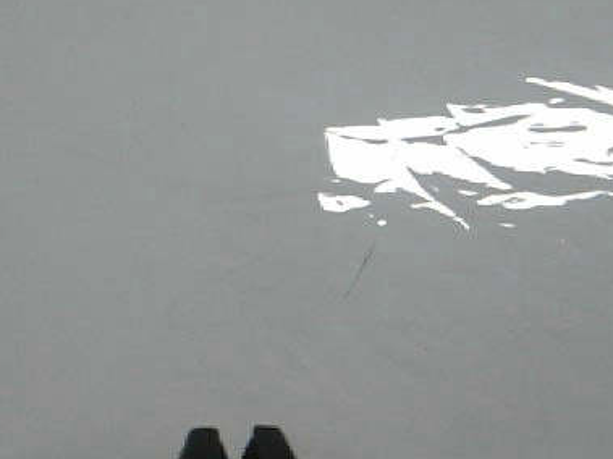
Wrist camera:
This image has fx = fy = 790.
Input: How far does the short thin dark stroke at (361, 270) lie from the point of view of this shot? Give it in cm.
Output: 21.3 cm
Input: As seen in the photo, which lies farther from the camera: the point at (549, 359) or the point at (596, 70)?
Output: The point at (596, 70)
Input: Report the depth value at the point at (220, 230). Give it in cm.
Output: 21.8 cm
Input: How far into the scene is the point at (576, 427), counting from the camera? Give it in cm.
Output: 19.6 cm
